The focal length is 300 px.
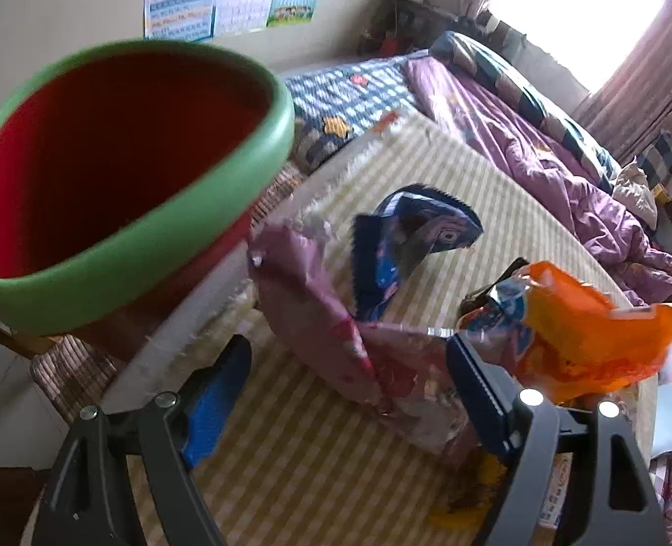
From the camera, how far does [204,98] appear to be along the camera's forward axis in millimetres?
194

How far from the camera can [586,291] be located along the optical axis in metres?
0.11

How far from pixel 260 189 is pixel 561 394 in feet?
0.62

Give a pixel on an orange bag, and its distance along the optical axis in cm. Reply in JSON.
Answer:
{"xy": [591, 343], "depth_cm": 10.0}

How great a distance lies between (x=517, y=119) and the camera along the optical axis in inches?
42.83

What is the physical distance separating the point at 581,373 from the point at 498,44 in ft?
9.02

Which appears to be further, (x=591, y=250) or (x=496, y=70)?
(x=496, y=70)

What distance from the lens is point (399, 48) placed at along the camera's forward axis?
2.06 meters

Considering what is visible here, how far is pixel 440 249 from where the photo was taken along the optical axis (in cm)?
17.7

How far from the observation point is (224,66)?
0.17 meters

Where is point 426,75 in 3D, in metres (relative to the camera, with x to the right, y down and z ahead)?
(0.384, -0.856, 1.059)

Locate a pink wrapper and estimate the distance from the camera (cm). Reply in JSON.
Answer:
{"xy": [323, 324], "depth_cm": 10.8}

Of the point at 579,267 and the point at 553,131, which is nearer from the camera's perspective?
the point at 579,267

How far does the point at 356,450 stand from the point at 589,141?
6.180 ft

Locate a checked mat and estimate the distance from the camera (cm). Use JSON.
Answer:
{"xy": [303, 480], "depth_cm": 11.7}

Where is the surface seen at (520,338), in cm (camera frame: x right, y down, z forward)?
(9.2, 3.4, 12.8)

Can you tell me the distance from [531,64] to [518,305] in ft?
9.14

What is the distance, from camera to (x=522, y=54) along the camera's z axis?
64.67 inches

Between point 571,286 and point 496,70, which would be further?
point 496,70

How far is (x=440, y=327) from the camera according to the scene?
6.80 inches
